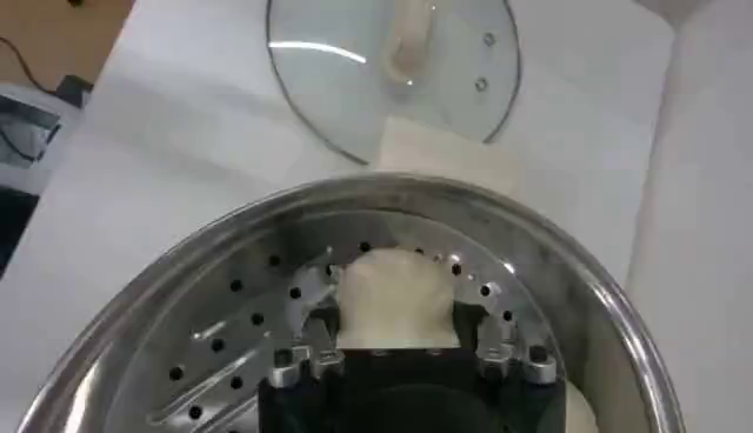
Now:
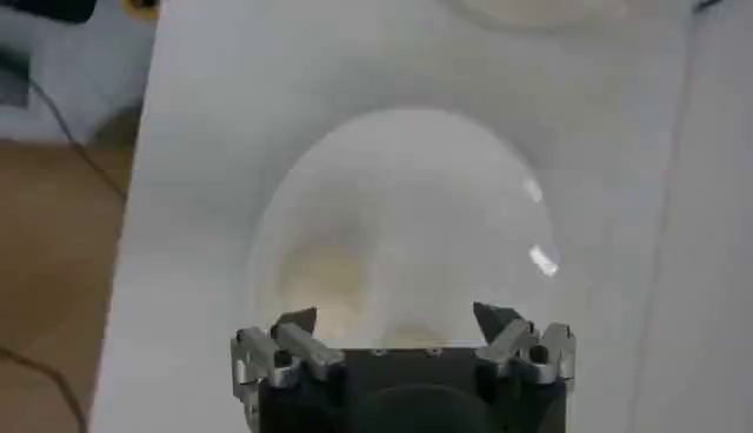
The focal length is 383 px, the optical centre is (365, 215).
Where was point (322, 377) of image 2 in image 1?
on the gripper
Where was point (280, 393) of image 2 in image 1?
on the gripper
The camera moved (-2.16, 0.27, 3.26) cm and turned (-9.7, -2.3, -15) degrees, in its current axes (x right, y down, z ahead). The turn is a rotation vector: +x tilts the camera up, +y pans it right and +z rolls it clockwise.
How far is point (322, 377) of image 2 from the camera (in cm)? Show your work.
Match in image 1: it moves with the camera, so can't triangulate
Estimated depth ≈ 12.0 cm
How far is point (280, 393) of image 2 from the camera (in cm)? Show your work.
Match in image 1: it moves with the camera, so can't triangulate
Estimated depth ≈ 11.5 cm
